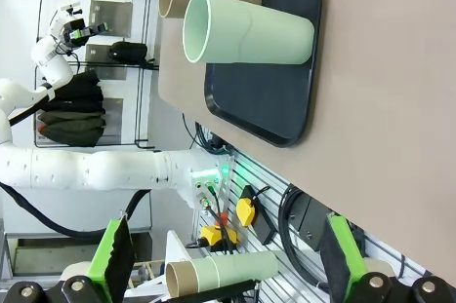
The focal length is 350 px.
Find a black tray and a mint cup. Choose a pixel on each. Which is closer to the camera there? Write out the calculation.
Black tray: at (265, 98), depth ≈ 56.4 cm
Mint cup: at (228, 30), depth ≈ 38.2 cm
Depths: 38.2 < 56.4
Closer: mint cup
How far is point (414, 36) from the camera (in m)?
0.31
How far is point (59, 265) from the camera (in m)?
5.21
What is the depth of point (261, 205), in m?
0.84
